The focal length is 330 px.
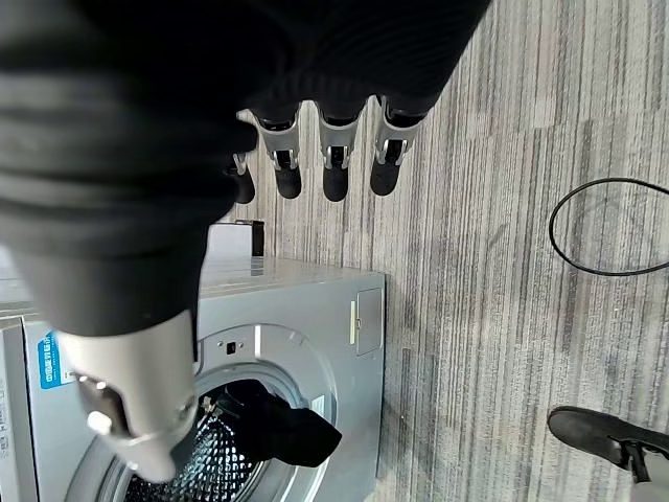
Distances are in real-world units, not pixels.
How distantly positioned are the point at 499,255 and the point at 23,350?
69.8 cm

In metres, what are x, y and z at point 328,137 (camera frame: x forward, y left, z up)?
(0.148, -0.005, 0.058)

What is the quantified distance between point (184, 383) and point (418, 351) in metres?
0.726

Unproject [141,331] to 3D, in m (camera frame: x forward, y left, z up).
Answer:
(0.066, 0.035, -0.013)

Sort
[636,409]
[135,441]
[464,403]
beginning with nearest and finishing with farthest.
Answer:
1. [135,441]
2. [636,409]
3. [464,403]

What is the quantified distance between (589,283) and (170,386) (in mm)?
651

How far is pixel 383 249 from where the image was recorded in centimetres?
78.4

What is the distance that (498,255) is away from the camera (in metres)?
0.614

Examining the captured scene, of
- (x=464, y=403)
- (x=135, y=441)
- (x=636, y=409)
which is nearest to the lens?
(x=135, y=441)

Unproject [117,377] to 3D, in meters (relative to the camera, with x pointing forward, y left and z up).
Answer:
(0.066, 0.040, -0.022)

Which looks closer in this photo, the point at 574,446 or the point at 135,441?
the point at 135,441

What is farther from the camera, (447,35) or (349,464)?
(349,464)

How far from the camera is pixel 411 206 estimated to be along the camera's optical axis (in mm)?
726

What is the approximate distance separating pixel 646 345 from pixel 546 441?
0.755 feet

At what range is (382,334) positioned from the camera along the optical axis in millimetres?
743

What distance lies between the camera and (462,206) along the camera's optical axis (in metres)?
0.652

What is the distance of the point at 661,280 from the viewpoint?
0.467m

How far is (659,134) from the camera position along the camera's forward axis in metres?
0.460

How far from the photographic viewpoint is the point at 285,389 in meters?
0.580

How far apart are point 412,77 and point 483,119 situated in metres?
0.642

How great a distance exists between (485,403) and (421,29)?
721 mm

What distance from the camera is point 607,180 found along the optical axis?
0.504 meters

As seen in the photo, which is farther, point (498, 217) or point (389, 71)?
point (498, 217)
